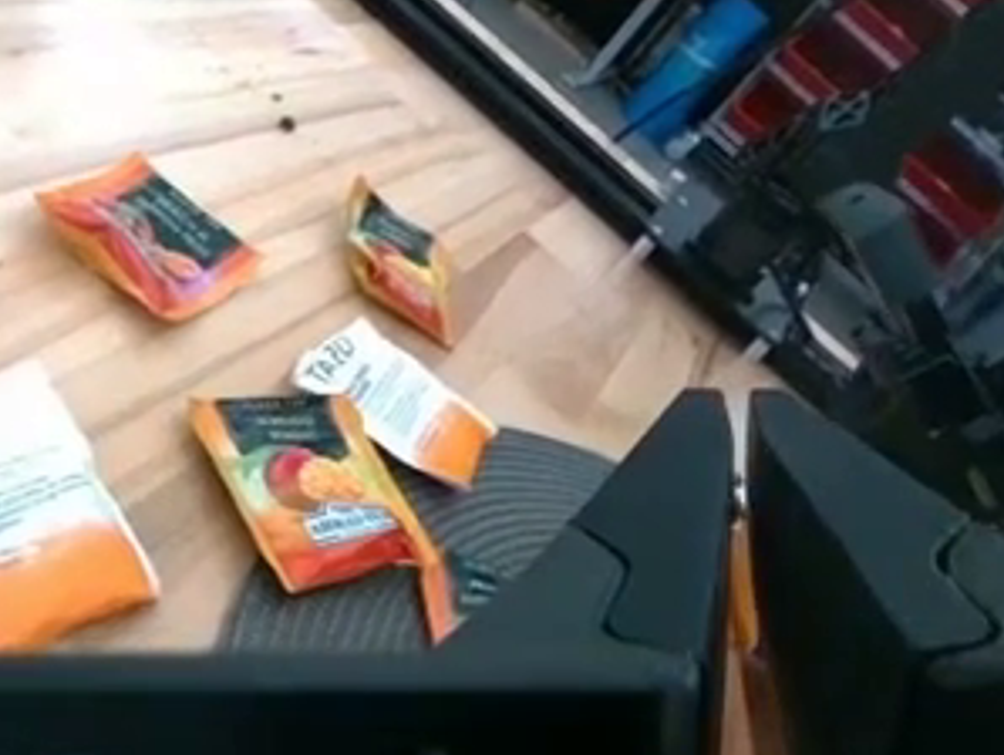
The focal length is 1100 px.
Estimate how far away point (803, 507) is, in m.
0.082
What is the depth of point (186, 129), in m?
0.482
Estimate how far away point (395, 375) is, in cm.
43.1
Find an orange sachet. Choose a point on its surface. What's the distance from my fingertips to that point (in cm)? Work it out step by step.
Where the fingertips would meet: at (743, 448), depth ≈ 11.0 cm
Orange sachet: at (149, 240), depth ≈ 40.2 cm
Ahead = object depth − fingertip depth = 40.2 − 11.0 = 29.2 cm
Right of the fingertips ≈ -19.2 cm
Down from the fingertips ≈ -2.5 cm
Distance = √(ahead² + right² + down²) = √(29.2² + (-19.2)² + (-2.5)²) = 35.0 cm
